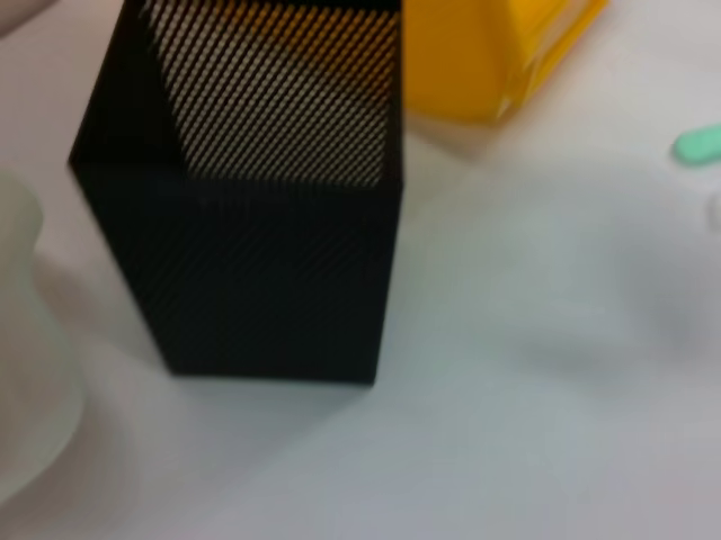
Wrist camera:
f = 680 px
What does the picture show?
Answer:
It shows a blurry close-up of a black mesh holder on a pale surface, with a few other objects partly in view around it.
Determine whether the pen holder at pixel <272, 225> or point <661, 41> is closer to the camera.
Answer:
The pen holder at pixel <272, 225> sits closer.
What distance is point <274, 475> from the camera at? (in centimetres)
Answer:
21.9 centimeters from the camera.
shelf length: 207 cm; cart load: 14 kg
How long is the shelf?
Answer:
207 cm
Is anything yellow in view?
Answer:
Yes, there is a yellow-orange object near the top.
Estimate the camera's range to the point at pixel <276, 270>. (in centimetres)
Answer:
17.5 centimeters or so.
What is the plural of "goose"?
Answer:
Geese
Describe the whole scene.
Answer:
A black mesh container with an open top stands on a pale surface, with a yellow-orange object behind it. A whitish rounded object is partly visible at the left edge, and a small green item sits at the right edge. The image is somewhat blurry.
